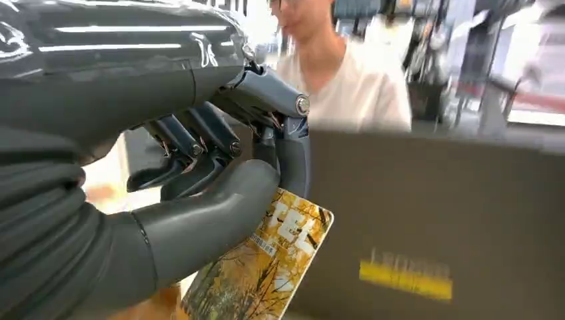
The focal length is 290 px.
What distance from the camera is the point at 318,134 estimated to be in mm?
207

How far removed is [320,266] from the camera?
27.9 centimetres

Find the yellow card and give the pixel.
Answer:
(266, 267)
